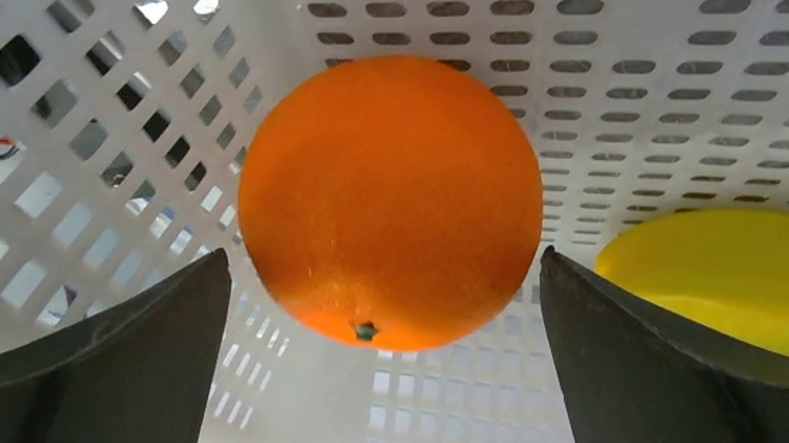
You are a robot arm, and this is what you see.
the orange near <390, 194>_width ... 3 inches.
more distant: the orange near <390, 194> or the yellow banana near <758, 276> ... The yellow banana.
